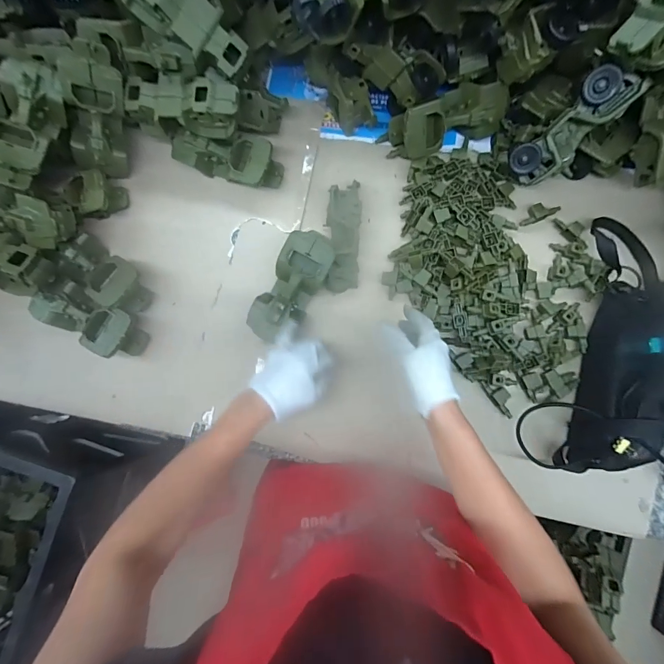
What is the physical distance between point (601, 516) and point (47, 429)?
0.941 metres

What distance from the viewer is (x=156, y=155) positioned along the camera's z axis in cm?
61.8

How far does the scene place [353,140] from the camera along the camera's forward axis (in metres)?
0.623

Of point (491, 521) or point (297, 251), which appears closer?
point (491, 521)

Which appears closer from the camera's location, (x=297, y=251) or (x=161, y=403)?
(x=297, y=251)

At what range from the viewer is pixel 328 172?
0.621 m

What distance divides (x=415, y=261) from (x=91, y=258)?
0.539m

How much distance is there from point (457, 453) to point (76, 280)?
2.050 ft

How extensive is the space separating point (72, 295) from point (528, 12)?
0.777 m

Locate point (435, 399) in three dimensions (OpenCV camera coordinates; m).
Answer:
(0.113, 0.073, 0.381)

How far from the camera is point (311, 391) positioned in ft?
1.552

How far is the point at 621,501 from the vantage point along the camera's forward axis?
52.9 cm

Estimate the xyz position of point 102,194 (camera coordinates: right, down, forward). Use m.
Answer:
(-0.382, -0.229, 0.584)

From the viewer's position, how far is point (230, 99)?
521 mm

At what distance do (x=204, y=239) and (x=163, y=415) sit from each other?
1.016ft

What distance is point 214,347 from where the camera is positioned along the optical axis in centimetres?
59.2

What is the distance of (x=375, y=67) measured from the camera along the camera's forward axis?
55.5cm

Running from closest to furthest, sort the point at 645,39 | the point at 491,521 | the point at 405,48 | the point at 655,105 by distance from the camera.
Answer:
the point at 491,521 → the point at 645,39 → the point at 655,105 → the point at 405,48

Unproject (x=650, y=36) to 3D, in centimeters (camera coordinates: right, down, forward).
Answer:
(36.2, -33.6, 39.9)

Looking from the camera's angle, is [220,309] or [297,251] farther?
[220,309]

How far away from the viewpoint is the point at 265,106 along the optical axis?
22.82 inches

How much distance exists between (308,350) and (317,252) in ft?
0.519

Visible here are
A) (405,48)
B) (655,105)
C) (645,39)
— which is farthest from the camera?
(405,48)
